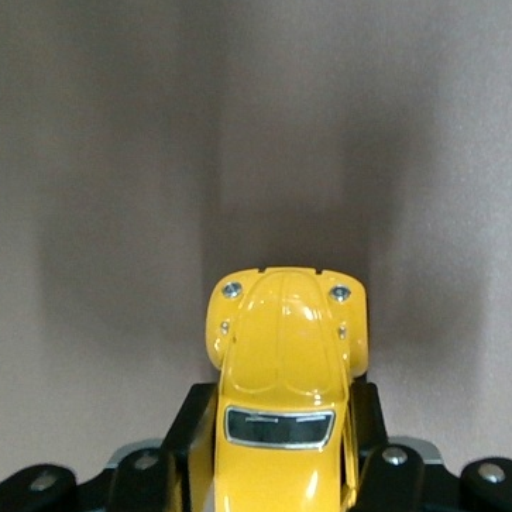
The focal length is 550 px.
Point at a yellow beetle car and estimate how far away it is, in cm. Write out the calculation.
Position in the image: (287, 327)
Edges: (217, 407), (347, 407)
Size in pixels = 347 - 217 = 130 px
Physical size ≈ 3.2 cm
Depth = focal length · physical size / size in pixels = 550 · 3.2 / 130 = 13.5 cm
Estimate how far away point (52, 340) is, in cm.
17.6
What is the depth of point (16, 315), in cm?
17.6
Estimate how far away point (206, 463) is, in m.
0.139
